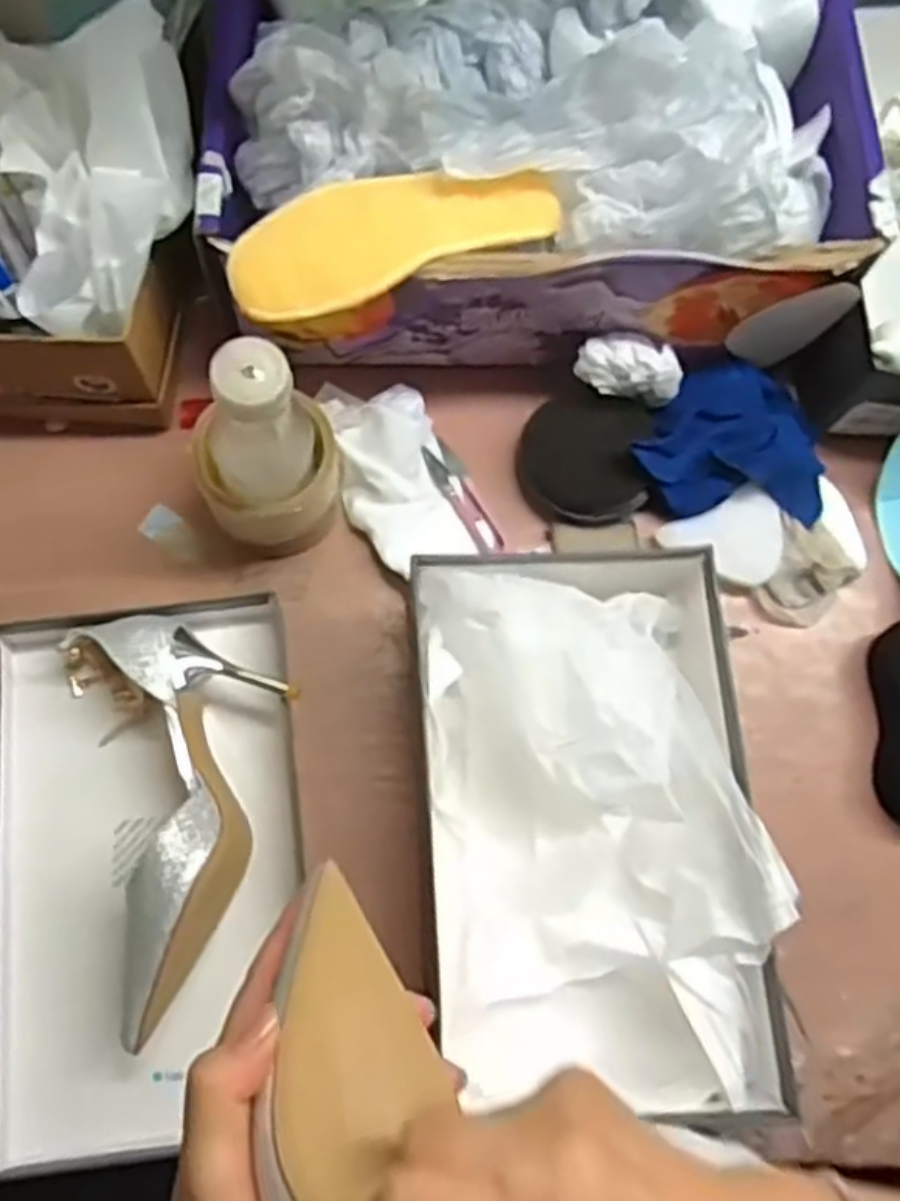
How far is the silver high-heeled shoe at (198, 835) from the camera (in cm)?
55.4
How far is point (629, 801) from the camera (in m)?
0.481
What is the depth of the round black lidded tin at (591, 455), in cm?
64.0
